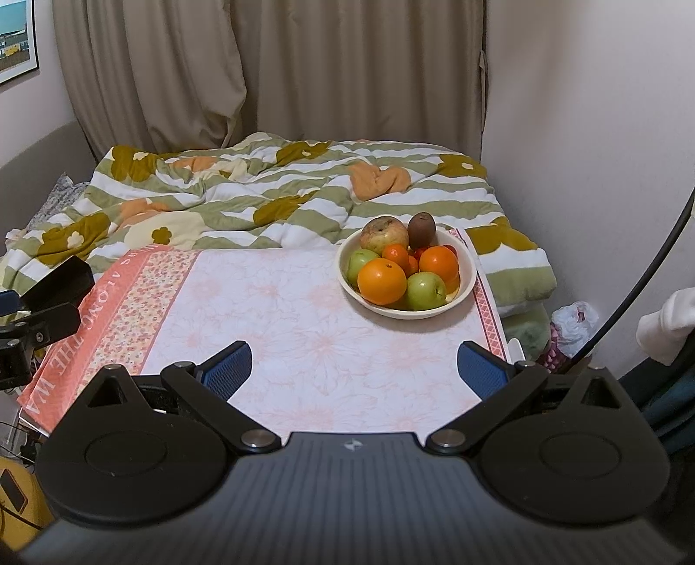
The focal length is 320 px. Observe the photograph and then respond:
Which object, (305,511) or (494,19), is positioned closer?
(305,511)

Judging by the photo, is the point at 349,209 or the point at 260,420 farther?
the point at 349,209

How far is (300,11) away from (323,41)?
0.606ft

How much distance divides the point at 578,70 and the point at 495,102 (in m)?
0.571

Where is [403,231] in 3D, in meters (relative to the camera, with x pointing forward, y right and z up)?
(0.462, 0.074, 0.055)

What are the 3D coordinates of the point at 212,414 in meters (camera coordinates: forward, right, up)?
(0.065, -0.032, -0.033)

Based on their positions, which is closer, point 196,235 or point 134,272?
point 134,272

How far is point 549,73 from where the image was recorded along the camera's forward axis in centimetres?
73.2

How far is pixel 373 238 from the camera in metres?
0.458

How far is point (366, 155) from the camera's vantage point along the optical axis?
125.3 centimetres

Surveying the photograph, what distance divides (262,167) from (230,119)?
1.171 ft

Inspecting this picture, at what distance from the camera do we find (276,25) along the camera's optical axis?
3.645ft

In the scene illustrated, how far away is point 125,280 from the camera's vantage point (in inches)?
19.03

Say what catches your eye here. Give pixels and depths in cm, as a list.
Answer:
- cream bowl (471, 278): 42.5 cm
- large orange (382, 280): 38.1 cm
- mottled apple (385, 234): 45.5 cm
- table (304, 330): 41.2 cm
- brown kiwi (421, 230): 47.4 cm

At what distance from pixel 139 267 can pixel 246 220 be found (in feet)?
1.463

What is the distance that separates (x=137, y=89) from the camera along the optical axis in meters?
1.180

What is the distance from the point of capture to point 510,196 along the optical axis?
3.816 feet

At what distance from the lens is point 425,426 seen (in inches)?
12.15
